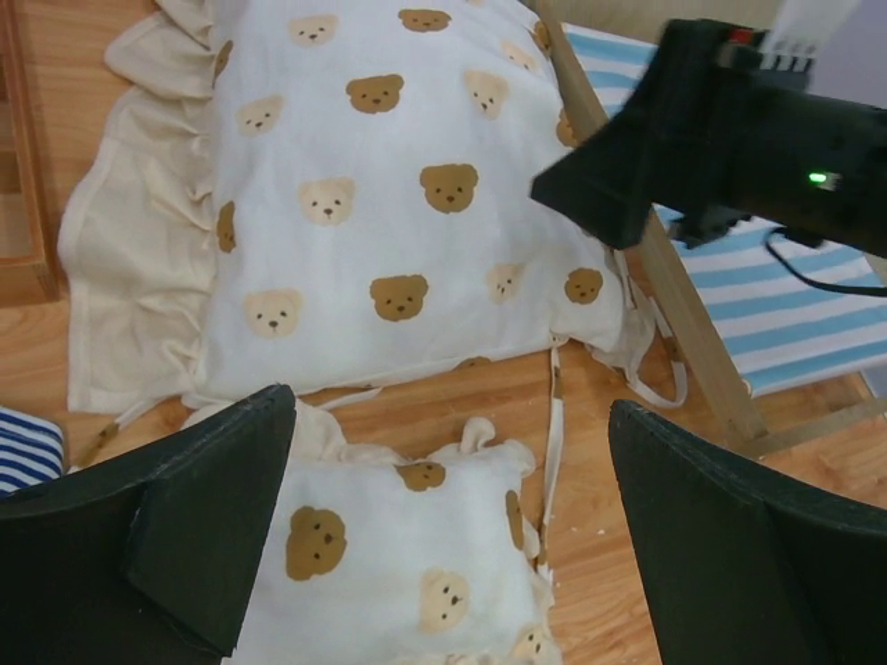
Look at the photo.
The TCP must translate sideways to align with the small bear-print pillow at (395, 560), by 3 centimetres left.
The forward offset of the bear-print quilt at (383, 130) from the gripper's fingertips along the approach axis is 26 centimetres.
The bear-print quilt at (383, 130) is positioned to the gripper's left.
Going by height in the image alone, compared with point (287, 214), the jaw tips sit lower.
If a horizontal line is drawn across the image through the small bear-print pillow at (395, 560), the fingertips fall above it.
